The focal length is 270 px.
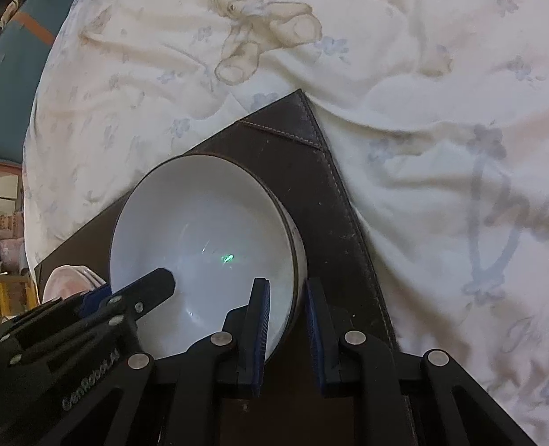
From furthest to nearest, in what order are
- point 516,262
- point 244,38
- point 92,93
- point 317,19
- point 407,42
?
point 92,93
point 244,38
point 317,19
point 407,42
point 516,262

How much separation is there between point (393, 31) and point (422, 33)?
0.02m

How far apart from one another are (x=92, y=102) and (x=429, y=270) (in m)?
0.42

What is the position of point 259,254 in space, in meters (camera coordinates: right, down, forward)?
(-0.008, 0.017, 0.149)

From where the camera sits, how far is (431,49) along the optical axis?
12.5cm

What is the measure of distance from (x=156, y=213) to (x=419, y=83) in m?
0.18

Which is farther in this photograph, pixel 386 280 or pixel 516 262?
pixel 386 280

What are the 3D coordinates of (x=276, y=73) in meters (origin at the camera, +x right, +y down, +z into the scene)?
(0.001, -0.110, 0.181)

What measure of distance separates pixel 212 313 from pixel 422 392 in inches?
5.20

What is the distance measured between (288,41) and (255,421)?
11.05 inches

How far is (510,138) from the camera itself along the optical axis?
98 mm

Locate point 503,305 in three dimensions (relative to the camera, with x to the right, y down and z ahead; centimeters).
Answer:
(11.5, 4.3, 9.7)

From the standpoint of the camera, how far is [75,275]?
19.3 cm

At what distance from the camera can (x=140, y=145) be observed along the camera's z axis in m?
0.24

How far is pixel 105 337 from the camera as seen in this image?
8.1 centimetres

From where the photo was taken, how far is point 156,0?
261mm

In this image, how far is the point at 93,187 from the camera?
0.27 meters

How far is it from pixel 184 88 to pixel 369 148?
176 millimetres

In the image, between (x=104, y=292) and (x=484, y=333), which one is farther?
(x=104, y=292)

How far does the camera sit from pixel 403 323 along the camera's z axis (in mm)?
134

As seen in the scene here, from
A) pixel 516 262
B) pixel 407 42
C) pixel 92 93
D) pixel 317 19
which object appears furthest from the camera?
pixel 92 93

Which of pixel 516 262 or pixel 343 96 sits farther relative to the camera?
pixel 343 96

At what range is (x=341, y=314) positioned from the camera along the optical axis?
9.4 centimetres
